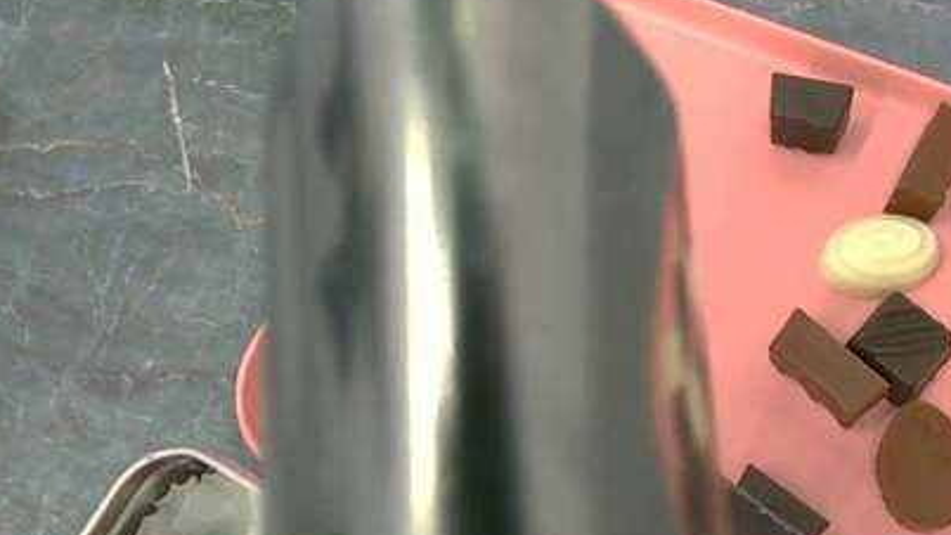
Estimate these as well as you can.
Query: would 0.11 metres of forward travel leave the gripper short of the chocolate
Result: No
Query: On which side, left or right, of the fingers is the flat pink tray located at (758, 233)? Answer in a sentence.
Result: Aligning the TCP with the flat pink tray requires a shift to the right.
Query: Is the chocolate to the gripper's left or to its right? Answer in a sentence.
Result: With respect to the fingers, the chocolate is located on the right.
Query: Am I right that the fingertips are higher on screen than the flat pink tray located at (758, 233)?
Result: No.
